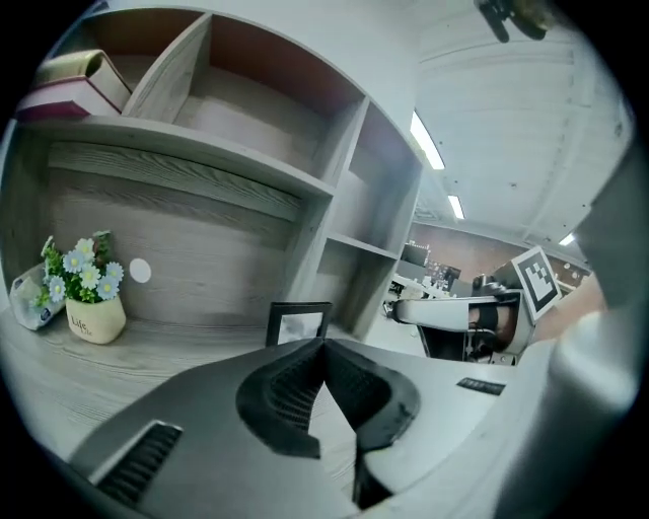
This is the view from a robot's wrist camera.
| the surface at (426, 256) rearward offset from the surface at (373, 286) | 67 in |
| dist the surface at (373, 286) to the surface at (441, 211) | 195 in |
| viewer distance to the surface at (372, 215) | 19 in |
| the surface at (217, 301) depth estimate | 12 in |
